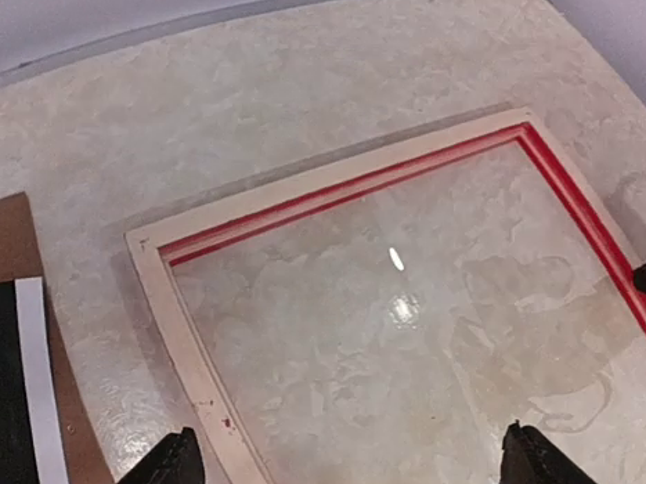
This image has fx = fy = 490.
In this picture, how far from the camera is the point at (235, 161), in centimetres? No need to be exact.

31 centimetres

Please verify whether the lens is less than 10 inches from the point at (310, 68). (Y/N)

N

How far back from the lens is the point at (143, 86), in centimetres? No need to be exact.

32 centimetres

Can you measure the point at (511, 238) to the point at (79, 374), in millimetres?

295 millimetres

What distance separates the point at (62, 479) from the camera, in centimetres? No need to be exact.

20 centimetres

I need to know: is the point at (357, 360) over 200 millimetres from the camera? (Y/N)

Y

